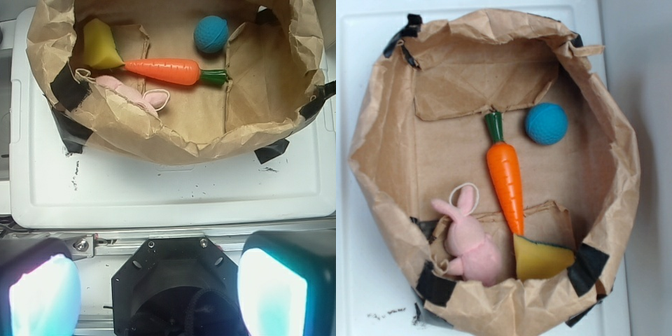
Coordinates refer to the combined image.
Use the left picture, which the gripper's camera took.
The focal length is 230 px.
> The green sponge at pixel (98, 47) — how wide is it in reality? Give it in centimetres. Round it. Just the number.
4
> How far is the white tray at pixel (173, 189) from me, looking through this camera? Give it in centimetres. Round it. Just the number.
27
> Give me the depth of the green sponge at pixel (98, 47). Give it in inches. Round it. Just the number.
10
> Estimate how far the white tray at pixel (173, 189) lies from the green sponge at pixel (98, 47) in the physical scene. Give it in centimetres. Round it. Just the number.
18
